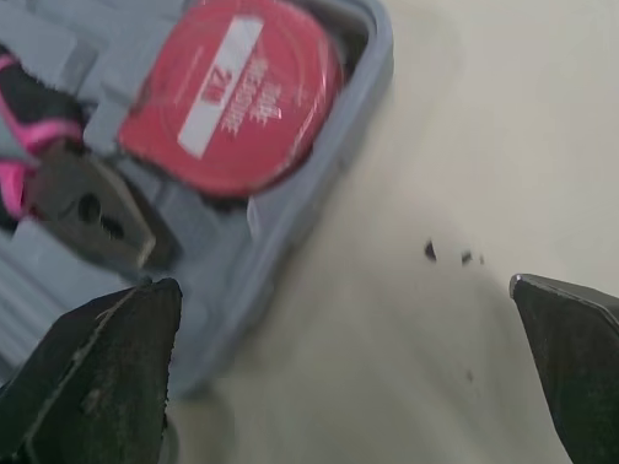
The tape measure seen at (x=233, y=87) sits 13.0 cm from the camera.
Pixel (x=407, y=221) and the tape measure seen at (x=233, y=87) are 5.9 cm apart.
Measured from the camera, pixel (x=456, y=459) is 11.5 cm away.
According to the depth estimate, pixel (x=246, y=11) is 13.3 cm from the camera.
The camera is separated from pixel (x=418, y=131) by 13.3 cm.
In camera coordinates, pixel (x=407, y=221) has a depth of 13.0 cm.
